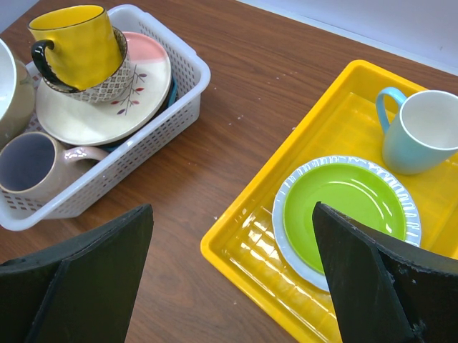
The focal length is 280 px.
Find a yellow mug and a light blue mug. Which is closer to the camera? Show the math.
Yellow mug: pixel (76, 44), depth ≈ 31.1 cm
Light blue mug: pixel (434, 135), depth ≈ 36.4 cm
Compare the depths: 31.1 < 36.4
Answer: yellow mug
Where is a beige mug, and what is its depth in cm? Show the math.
Location: (37, 167)
Edge pixels: (40, 200), (57, 140)
Size in the image = sqrt((57 - 40)^2 + (200 - 140)^2) = 62 px
True size ≈ 8.0 cm
Depth = focal length * true size / size in the image = 280 * 8.0 / 62 = 36.1 cm
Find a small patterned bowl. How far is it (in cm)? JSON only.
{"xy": [111, 87], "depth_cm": 35.8}
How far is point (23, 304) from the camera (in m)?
0.060
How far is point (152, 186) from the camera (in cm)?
46.1
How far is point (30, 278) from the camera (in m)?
0.061
